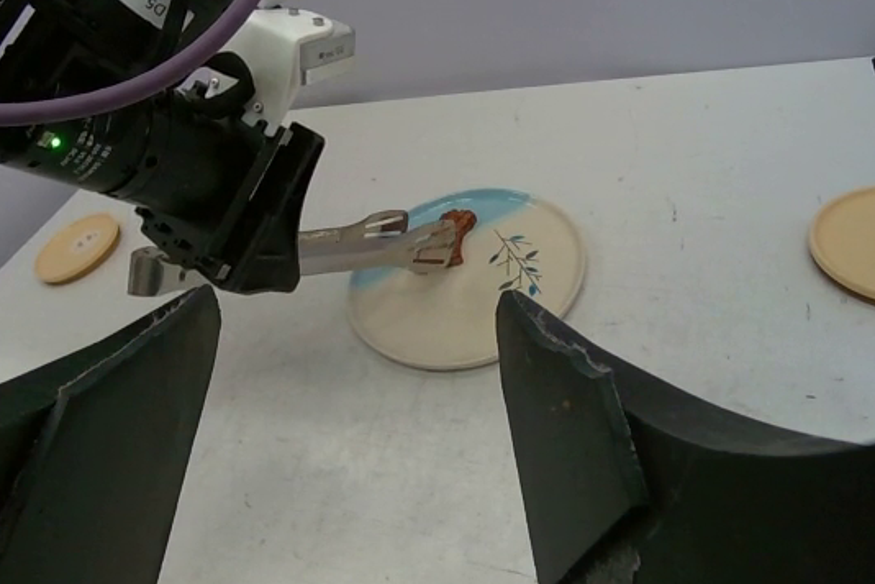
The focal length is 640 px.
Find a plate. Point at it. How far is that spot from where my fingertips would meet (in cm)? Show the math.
Where the fingertips would meet: at (354, 306), depth: about 14.9 cm
Plate: at (426, 322), depth: about 52.8 cm
Forward = object depth - fingertip depth = 52.8 - 14.9 = 37.9 cm
Right of the fingertips: about 4.3 cm
Down from the fingertips: about 5.5 cm
Straight-line distance = sqrt(forward^2 + right^2 + down^2) = sqrt(37.9^2 + 4.3^2 + 5.5^2) = 38.5 cm
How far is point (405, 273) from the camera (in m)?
0.58
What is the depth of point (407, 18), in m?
0.77
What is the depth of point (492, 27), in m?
0.74
